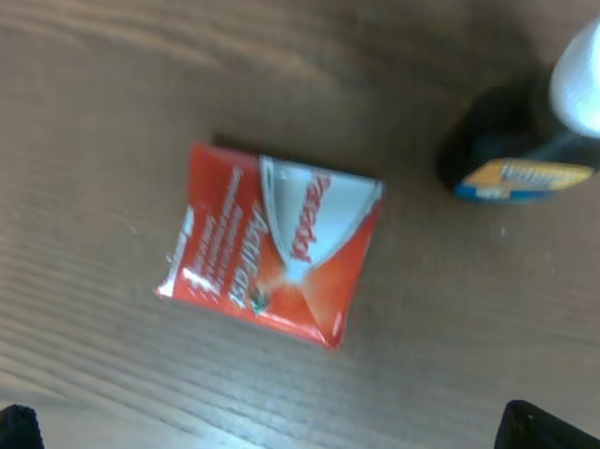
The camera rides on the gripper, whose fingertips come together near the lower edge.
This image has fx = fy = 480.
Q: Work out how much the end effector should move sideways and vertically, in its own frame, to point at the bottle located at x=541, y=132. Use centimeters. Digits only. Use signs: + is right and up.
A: 8.8, 4.2
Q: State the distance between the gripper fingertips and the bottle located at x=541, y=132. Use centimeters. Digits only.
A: 12.5
